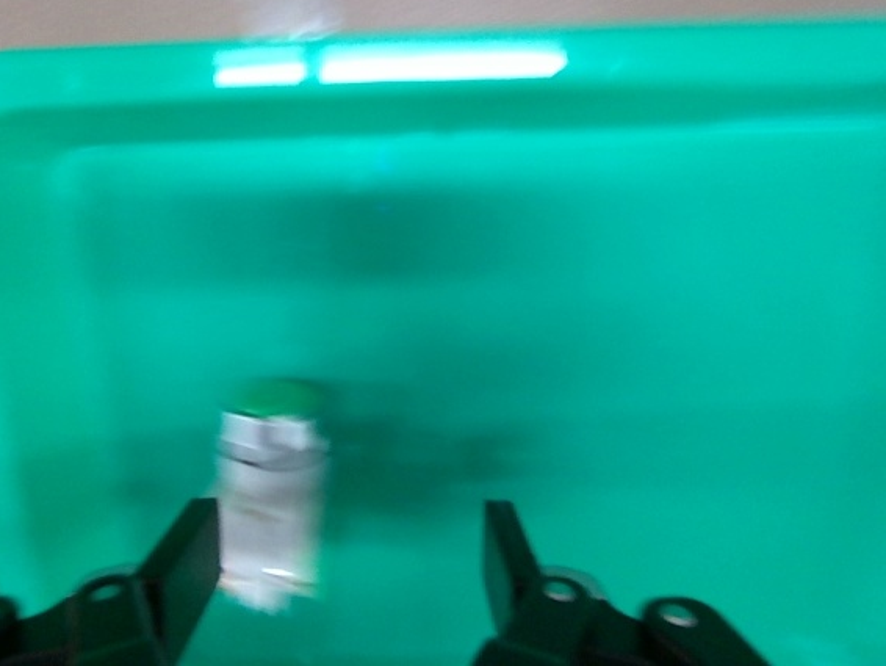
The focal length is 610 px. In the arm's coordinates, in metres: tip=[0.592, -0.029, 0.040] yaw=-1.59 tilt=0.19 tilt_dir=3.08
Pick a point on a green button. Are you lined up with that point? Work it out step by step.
Green button: pixel (271, 502)
Going straight down, the gripper lands at: (360, 439)
Offset right in the image ≈ -0.027 m
Offset up in the image ≈ -0.009 m
Image right, in the arm's axes = (cos(yaw), sin(yaw)) = (cos(-1.59), sin(-1.59)) = (-0.019, -1.000)
Image up, in the arm's axes = (-sin(yaw), cos(yaw)) = (1.000, -0.019)
Move = offset right × image right + offset up × image up = -0.027 × (-0.019, -1.000) + (-0.009) × (1.000, -0.019) = (-0.008, 0.027) m
New position = tip + move = (0.592, -0.029) + (-0.008, 0.027) = (0.584, -0.002) m
Distance to move = √((-0.008)² + 0.027²) = 0.028 m
Lined up (within 0.02 m)? 0.028 ≥ 0.02, so no
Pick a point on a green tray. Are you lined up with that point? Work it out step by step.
Green tray: pixel (512, 85)
Going straight down, the gripper lands at: (360, 439)
Offset right in the image ≈ 0.044 m
Offset up in the image ≈ 0.113 m
Image right, in the arm's axes = (cos(yaw), sin(yaw)) = (cos(-1.59), sin(-1.59)) = (-0.019, -1.000)
Image up, in the arm's axes = (-sin(yaw), cos(yaw)) = (1.000, -0.019)
Move = offset right × image right + offset up × image up = 0.044 × (-0.019, -1.000) + 0.113 × (1.000, -0.019) = (0.112, -0.046) m
New position = tip + move = (0.592, -0.029) + (0.112, -0.046) = (0.704, -0.075) m
Distance to move = √(0.112² + (-0.046)²) = 0.121 m
Lined up (within 0.02 m)? 0.121 ≥ 0.02, so no
